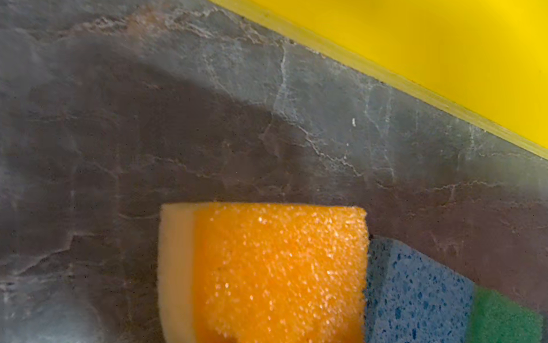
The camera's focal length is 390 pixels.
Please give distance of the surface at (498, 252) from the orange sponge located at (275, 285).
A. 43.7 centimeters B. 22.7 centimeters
B

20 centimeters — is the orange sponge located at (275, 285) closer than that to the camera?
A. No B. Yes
B

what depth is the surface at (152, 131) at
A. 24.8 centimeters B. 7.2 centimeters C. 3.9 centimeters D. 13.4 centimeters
D

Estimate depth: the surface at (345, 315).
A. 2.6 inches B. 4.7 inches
B

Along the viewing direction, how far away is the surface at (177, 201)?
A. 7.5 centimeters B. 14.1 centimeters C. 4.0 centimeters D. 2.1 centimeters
B

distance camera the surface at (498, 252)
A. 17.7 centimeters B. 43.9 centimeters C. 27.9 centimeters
C

